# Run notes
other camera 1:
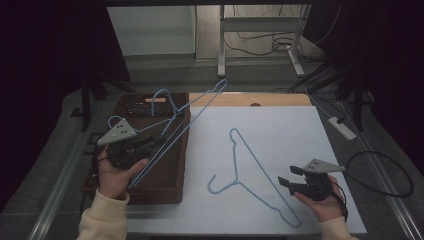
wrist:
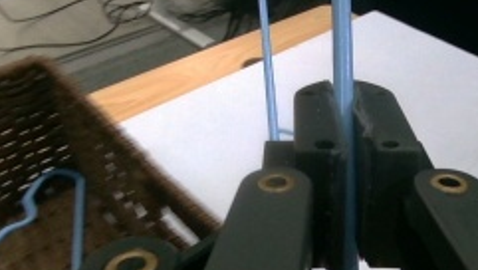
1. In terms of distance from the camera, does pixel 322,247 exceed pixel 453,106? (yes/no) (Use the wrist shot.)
No.
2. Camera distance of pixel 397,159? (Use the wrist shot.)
~80 mm.
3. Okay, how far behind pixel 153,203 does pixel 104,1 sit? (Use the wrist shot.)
~2033 mm.
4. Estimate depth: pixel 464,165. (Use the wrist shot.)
~426 mm.
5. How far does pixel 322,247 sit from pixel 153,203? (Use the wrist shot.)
~217 mm.
